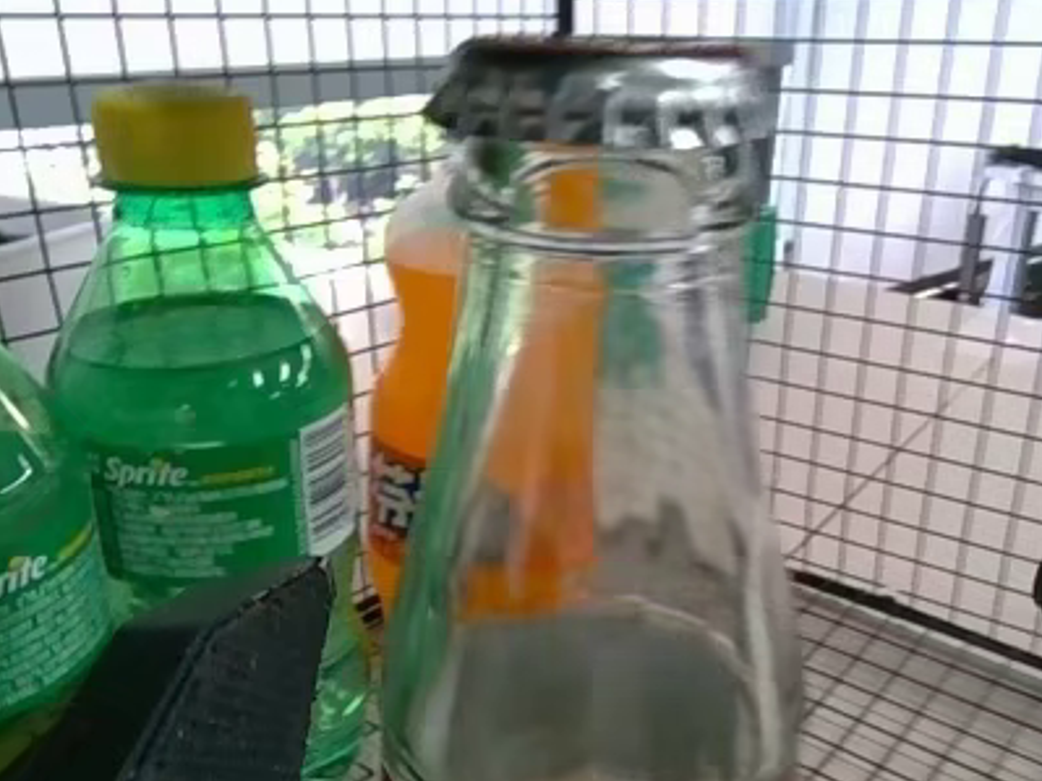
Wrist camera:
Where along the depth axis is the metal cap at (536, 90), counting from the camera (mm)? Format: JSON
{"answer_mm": 90}

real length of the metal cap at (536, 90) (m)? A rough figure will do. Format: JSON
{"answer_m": 0.03}

